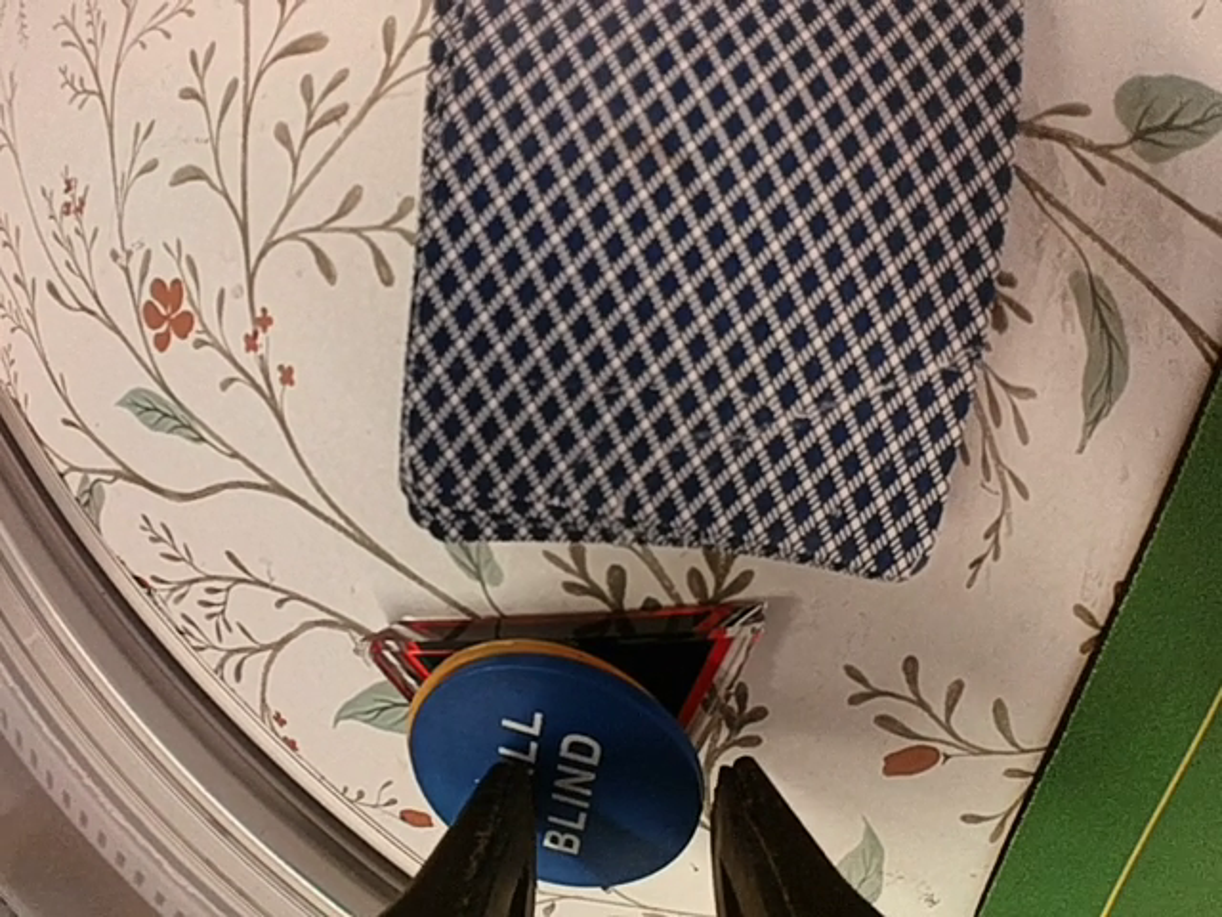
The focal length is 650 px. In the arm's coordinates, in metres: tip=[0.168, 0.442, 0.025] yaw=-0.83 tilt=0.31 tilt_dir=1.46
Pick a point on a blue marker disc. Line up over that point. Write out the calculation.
Blue marker disc: pixel (613, 759)
Going straight down, the gripper lands at: (622, 788)
Error right in the image: about 0.000 m
Error up in the image: about 0.010 m
Image right, in the arm's axes = (cos(yaw), sin(yaw)) = (cos(-0.83), sin(-0.83)) = (0.675, -0.738)
Image up, in the arm's axes = (-sin(yaw), cos(yaw)) = (0.738, 0.675)
Move = error right * image right + error up * image up = 0.000 * (0.675, -0.738) + 0.010 * (0.738, 0.675) = (0.007, 0.007) m
Target = tip + move = (0.168, 0.442) + (0.007, 0.007) = (0.175, 0.449) m
Distance to move = sqrt(0.007^2 + 0.007^2) = 0.010 m
Lined up already (within 0.02 m)? 0.010 < 0.02, so yes
